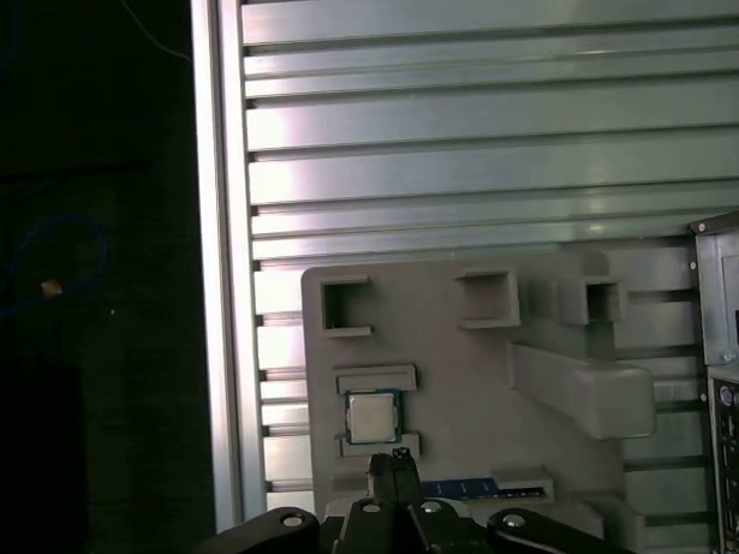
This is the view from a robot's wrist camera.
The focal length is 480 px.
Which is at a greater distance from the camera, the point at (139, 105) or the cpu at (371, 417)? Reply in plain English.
The point at (139, 105).
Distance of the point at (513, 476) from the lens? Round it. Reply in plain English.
Depth: 32cm.
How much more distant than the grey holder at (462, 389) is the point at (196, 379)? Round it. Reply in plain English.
86cm behind.
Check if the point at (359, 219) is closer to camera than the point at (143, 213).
Yep
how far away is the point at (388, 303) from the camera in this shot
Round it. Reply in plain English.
Estimated at 34cm.
